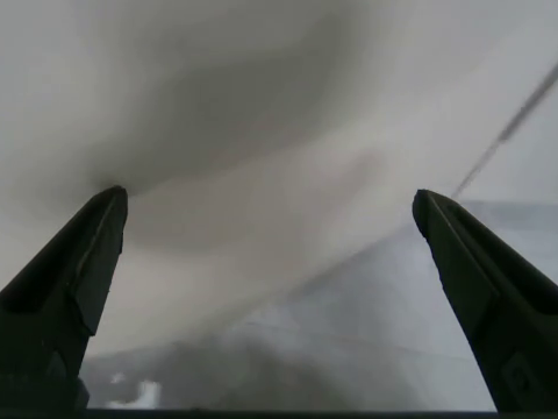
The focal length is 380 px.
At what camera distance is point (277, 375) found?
65.0 centimetres

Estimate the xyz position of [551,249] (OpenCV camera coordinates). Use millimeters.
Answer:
(384, 57, 572)

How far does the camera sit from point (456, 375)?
23.08 inches

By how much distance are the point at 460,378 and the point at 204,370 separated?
1.376 feet

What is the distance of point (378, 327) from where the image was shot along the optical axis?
62.4 centimetres

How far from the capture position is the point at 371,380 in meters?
0.613

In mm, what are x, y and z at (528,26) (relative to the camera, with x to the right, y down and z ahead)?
(110, -81, 177)

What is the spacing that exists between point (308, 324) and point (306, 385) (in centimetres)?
9.9

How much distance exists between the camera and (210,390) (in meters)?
0.674

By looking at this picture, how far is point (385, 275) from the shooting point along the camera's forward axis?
63.3 cm

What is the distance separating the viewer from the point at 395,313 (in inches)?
24.42

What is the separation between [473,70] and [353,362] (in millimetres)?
523

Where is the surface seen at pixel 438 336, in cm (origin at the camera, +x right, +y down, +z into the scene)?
(24.1, 19.4, 60.1)

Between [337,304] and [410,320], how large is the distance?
11.4cm

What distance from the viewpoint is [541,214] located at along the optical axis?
57.9 centimetres

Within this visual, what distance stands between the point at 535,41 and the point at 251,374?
62.2 centimetres

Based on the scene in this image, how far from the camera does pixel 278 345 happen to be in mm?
660
